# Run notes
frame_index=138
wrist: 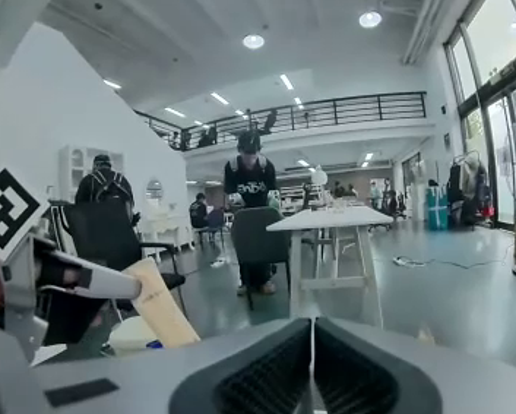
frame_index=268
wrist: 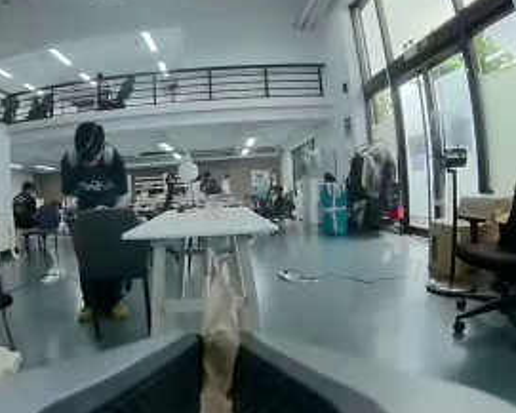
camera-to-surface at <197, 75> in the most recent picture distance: 19.0 feet.
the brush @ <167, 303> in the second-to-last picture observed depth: 0.9 feet.
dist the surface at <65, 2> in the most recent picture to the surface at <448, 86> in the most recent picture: 23.1 feet.
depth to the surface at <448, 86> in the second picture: 10.2 feet.
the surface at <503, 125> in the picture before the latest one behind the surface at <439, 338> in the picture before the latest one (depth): 3.9 feet.
